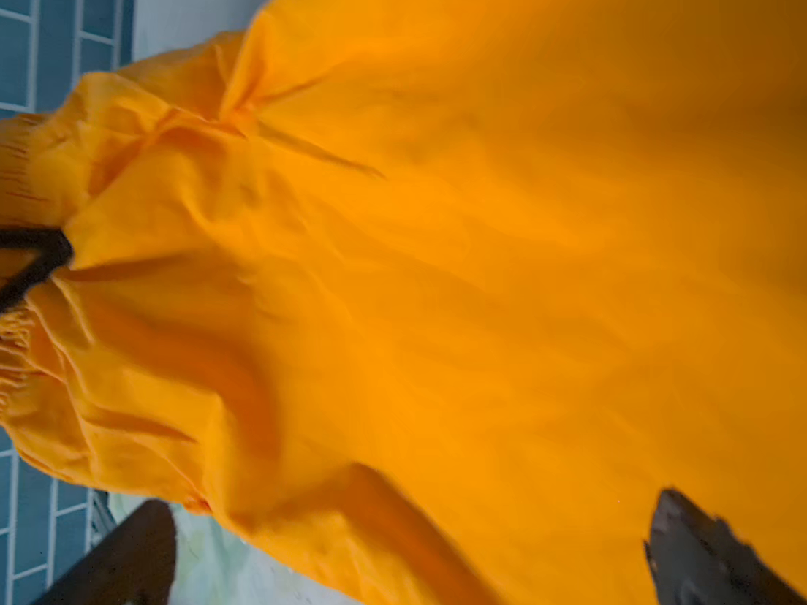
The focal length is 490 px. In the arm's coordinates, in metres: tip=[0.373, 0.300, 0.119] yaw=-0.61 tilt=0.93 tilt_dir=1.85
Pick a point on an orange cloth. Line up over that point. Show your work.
Orange cloth: at (527, 236)
Going straight down, the gripper lands at: (611, 409)
Gap right in the image ≈ -0.024 m
Gap up in the image ≈ 0.054 m
Image right, in the arm's axes = (cos(yaw), sin(yaw)) = (cos(-0.61), sin(-0.61)) = (0.820, -0.573)
Image up, in the arm's axes = (-sin(yaw), cos(yaw)) = (0.573, 0.820)
Move = gap right * image right + gap up * image up = -0.024 * (0.820, -0.573) + 0.054 * (0.573, 0.820) = (0.011, 0.058) m
New position = tip + move = (0.373, 0.300) + (0.011, 0.058) = (0.384, 0.358) m
Distance to move = sqrt(0.011^2 + 0.058^2) = 0.059 m
Lined up before moving (within 0.02 m)? 0.059 >= 0.02, so no
